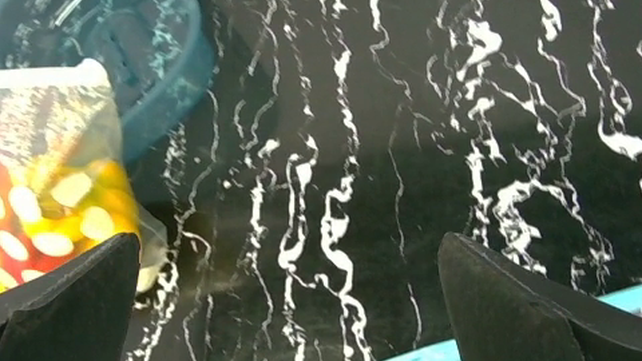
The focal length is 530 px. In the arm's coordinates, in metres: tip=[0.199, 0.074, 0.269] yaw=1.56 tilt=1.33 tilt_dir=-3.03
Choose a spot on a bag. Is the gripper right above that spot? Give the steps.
Bag: pixel (8, 167)
Going straight down, the gripper lands at: (457, 347)
Gap right in the image ≈ -0.278 m
Gap up in the image ≈ 0.126 m
Image right, in the arm's axes = (cos(yaw), sin(yaw)) = (cos(1.56), sin(1.56)) = (0.011, 1.000)
Image up, in the arm's axes = (-sin(yaw), cos(yaw)) = (-1.000, 0.011)
Move = gap right × image right + gap up × image up = -0.278 × (0.011, 1.000) + 0.126 × (-1.000, 0.011) = (-0.129, -0.277) m
Target = tip + move = (0.199, 0.074) + (-0.129, -0.277) = (0.070, -0.203) m
Length of the move = √((-0.129)² + (-0.277)²) = 0.306 m
Lined up (within 0.02 m)? 0.306 ≥ 0.02, so no
